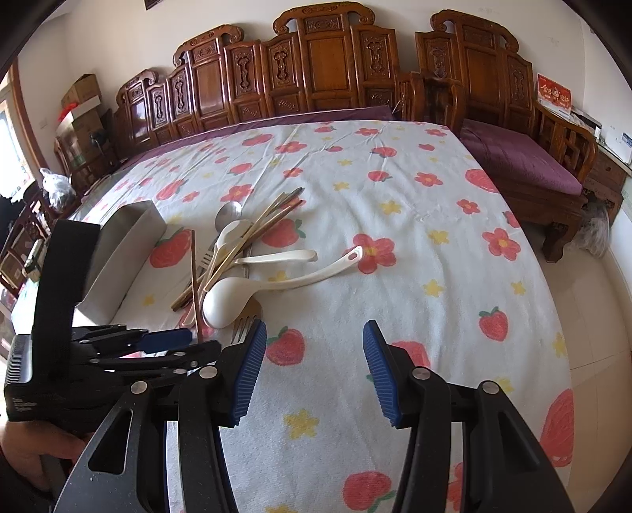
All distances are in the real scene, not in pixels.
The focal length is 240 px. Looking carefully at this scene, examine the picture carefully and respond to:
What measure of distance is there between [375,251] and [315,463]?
20.5 centimetres

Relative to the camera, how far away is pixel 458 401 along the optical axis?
0.07m

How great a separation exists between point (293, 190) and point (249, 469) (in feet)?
1.13

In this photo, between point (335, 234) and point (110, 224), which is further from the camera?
point (110, 224)

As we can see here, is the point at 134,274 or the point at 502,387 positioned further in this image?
the point at 134,274

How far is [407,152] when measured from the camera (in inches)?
15.67

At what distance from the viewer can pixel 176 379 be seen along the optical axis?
102mm

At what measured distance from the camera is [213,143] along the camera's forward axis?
607 mm

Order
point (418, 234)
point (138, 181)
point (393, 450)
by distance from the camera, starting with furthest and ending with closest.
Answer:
point (138, 181) > point (418, 234) > point (393, 450)

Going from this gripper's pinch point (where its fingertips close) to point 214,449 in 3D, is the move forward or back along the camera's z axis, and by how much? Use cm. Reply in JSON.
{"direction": "back", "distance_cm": 8.4}

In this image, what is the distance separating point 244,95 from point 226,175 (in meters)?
1.01

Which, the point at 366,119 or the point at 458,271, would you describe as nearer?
the point at 458,271

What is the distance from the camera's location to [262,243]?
0.924 ft

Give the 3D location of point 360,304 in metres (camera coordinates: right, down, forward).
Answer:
(0.040, 0.033, 0.212)

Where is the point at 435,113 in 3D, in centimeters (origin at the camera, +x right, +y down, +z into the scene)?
(42.2, -53.4, 65.0)

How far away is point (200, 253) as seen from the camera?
11.34 inches

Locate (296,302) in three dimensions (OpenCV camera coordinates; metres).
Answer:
(-0.016, 0.033, 0.222)

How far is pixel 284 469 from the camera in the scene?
12.8cm

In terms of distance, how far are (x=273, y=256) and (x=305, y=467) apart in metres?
0.20

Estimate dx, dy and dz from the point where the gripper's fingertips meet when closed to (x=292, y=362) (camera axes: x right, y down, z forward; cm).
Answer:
(-1.9, 4.1, 5.6)

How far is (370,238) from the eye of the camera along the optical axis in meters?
0.26

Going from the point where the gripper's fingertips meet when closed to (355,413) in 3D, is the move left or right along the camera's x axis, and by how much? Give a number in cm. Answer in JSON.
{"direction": "right", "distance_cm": 2.9}

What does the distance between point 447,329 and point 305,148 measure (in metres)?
0.42

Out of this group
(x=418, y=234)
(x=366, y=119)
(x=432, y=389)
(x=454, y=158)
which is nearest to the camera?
(x=432, y=389)

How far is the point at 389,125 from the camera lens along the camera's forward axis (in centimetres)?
50.8

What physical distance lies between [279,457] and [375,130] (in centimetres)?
60.0

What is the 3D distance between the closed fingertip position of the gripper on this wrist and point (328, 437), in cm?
8.7
